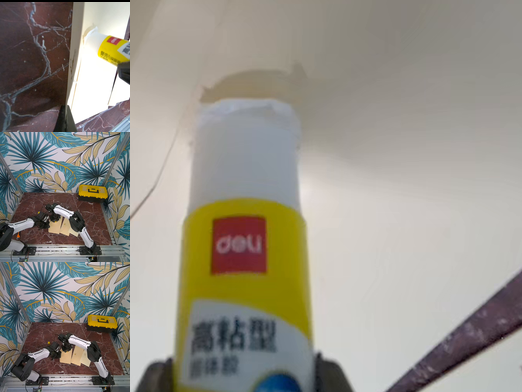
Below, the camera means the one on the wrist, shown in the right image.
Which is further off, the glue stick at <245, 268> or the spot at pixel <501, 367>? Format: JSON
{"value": "spot at pixel <501, 367>"}
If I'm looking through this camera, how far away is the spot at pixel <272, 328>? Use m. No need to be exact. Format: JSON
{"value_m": 0.09}
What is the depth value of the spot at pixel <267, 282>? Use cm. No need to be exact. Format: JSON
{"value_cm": 9}
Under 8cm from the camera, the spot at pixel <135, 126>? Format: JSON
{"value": false}
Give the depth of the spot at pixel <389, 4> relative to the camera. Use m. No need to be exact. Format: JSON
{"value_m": 0.11}
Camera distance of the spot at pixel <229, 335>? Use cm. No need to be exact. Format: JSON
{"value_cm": 9}
